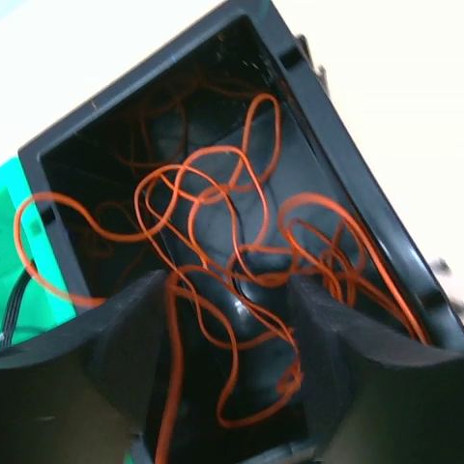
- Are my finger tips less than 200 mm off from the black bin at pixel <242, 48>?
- Yes.
